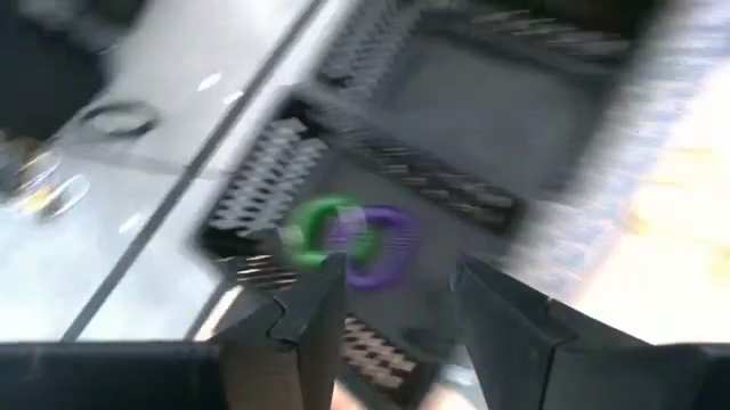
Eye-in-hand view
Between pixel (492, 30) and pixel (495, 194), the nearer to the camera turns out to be pixel (495, 194).
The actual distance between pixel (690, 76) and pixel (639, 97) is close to 1.6 inches.
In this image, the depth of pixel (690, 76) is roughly 12.6 inches.
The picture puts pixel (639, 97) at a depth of 13.0 inches.
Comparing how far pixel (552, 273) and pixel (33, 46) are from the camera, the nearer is pixel (552, 273).
